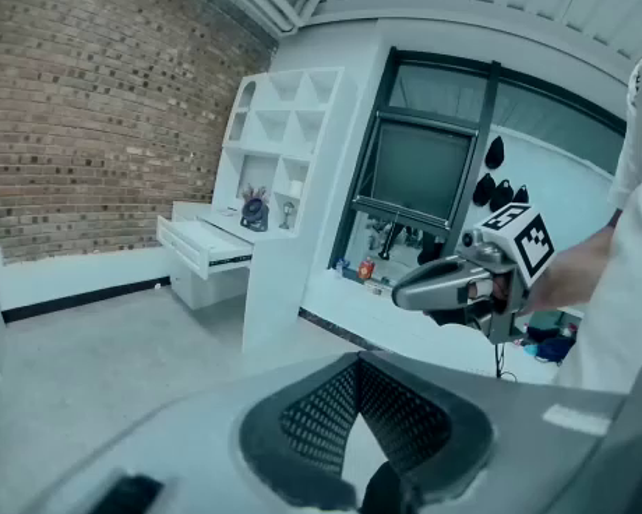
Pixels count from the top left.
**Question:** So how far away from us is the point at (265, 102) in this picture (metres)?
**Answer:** 1.476 metres.

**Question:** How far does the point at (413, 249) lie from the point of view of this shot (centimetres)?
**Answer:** 166.8 centimetres.

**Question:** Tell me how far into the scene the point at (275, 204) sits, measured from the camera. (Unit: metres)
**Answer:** 1.483 metres.

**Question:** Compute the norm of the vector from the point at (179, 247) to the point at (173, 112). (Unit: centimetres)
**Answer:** 115.0 centimetres.

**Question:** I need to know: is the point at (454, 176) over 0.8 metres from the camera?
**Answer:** Yes.

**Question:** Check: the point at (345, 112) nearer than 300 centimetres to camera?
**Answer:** Yes.

